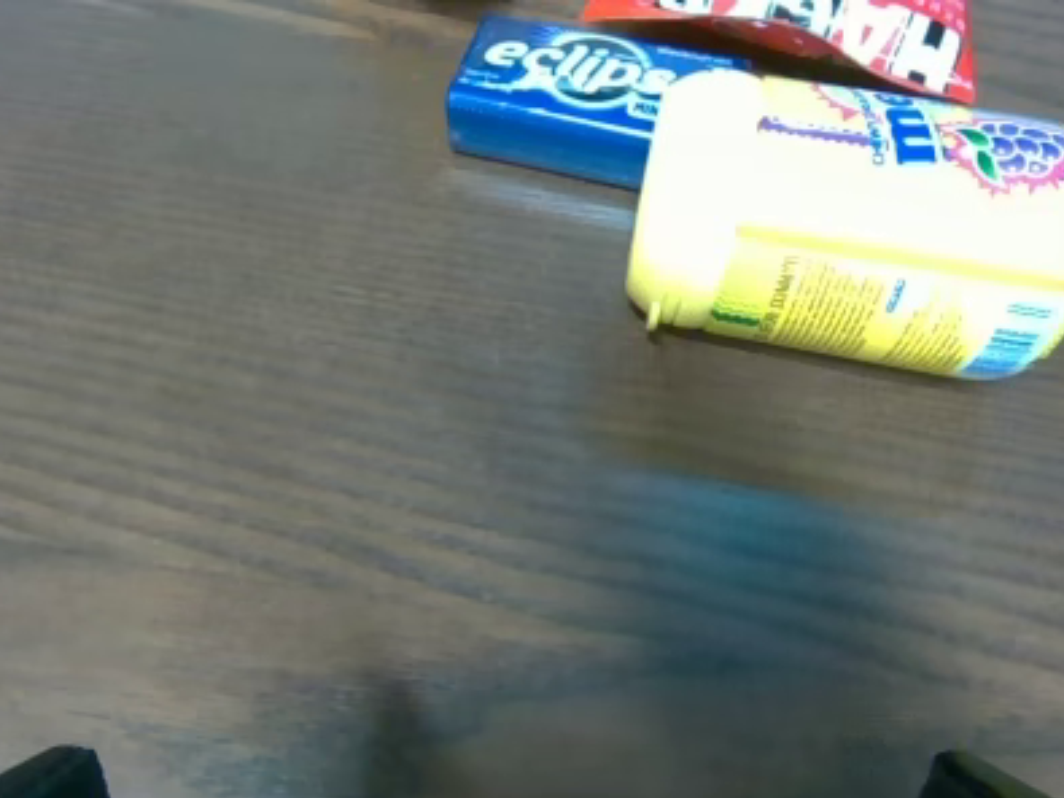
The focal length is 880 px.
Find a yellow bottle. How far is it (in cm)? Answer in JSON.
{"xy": [871, 227], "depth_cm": 17.4}
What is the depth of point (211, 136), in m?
0.25
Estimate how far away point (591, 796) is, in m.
0.17
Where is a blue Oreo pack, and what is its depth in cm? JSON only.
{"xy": [556, 93], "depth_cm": 23.0}
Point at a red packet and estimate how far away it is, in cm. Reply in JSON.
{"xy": [903, 39], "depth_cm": 24.6}
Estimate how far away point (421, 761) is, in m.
0.17
